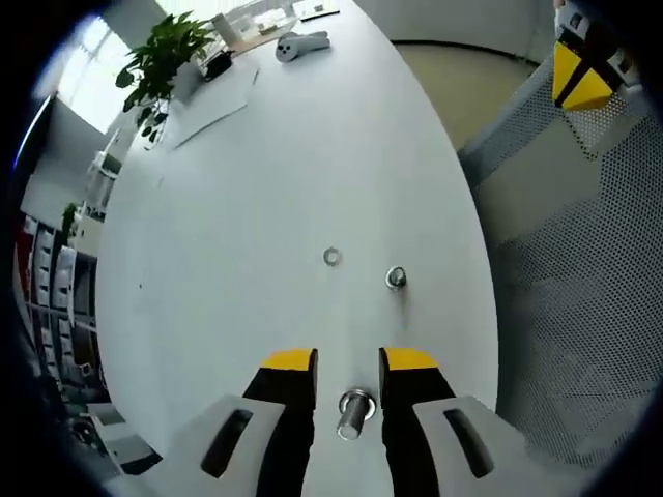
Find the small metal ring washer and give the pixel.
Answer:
[332, 256]

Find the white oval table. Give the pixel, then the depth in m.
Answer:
(259, 186), 0.274 m

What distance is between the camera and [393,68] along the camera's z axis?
0.925 ft

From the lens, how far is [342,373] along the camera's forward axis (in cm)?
20.0

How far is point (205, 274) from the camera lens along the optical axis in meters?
0.265

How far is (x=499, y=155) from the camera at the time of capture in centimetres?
19.0

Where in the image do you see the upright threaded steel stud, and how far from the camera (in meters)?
(396, 276), 0.211 meters

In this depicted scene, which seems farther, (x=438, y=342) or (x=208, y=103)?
(x=208, y=103)

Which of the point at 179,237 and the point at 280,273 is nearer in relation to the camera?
the point at 280,273

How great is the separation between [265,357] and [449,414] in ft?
0.723

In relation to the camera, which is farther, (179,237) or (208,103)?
(208,103)

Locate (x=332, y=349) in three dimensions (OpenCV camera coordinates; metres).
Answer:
(-0.012, 0.100, 0.208)

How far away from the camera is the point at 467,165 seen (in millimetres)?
236

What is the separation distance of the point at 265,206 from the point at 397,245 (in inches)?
6.64

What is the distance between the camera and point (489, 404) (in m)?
0.154

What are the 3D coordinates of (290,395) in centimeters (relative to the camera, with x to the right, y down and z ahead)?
(-2.0, 5.3, 6.6)

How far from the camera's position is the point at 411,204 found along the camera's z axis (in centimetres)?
22.3

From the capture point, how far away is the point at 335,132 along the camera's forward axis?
268 mm

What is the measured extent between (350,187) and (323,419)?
0.878ft

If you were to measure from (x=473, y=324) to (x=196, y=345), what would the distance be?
35.8cm
